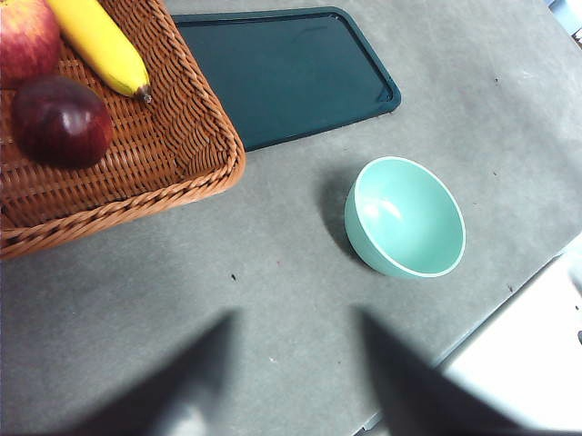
Suppose the planner flips the frame vertically. Which side, left or right, holds the banana?
Answer: left
Would the horizontal pixel coordinate of the centre be smaller than that of the brown wicker basket at <176, 152>?
Answer: no
If a hook dragged the banana horizontally until it lined up with the picture's centre, would it move right or left?
Answer: right
